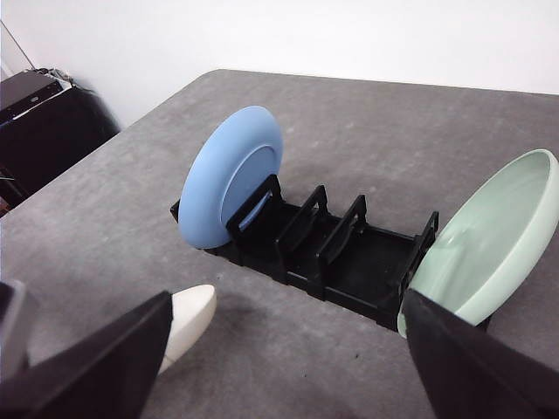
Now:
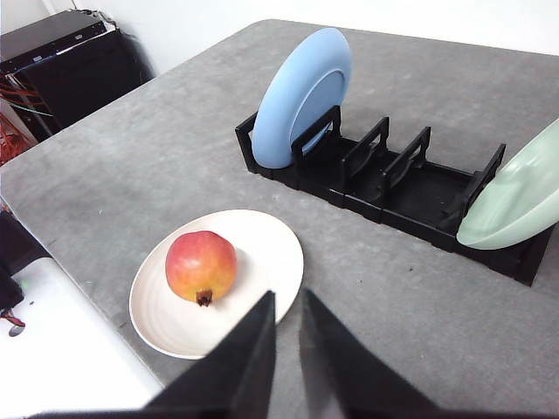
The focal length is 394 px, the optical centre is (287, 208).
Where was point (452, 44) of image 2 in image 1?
[393, 85]
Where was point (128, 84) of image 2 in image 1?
[92, 138]
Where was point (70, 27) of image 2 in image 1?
[26, 90]
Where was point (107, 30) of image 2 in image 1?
[64, 88]
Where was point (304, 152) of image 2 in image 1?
[241, 228]
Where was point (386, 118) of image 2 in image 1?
[321, 186]
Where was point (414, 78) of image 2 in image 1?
[357, 127]
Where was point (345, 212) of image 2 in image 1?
[290, 289]
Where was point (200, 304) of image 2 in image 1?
out of view
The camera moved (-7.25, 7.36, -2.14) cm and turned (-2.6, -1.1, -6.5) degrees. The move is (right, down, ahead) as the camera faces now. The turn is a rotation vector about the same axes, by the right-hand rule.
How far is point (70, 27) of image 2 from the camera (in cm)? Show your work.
Match in image 1: (26, 90)
Lens distortion: small
Corrected for the turn = (26, 90) rotated by (2.6, 1.1, 6.5) degrees = (49, 43)
Parallax in x = 49 - 70 = -21 px
Pixels from centre = 49 - 287 = -238 px
Depth = (focal length × move right - pixels from centre × move ahead) / parallax = (394 × (-7.25) - (-238) × (-2.14)) / (-21) = (-2856.5 - 509.32) / (-21) = -3365.82 / (-21) = 160.3 cm
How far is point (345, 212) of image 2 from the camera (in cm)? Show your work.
Match in image 1: (290, 289)
Lens distortion: small
Corrected for the turn = (290, 289) rotated by (2.6, 1.1, 6.5) degrees = (289, 271)
Parallax in y = 271 - 212 = 59 px
Pixels from centre = 271 - 208 = 63 px
Depth = (focal length × move down - pixels from centre × move ahead) / parallax = (394 × 7.36 - 63 × (-2.14)) / 59 = (2899.84 - (-134.82)) / 59 = 3034.66 / 59 = 51.4 cm
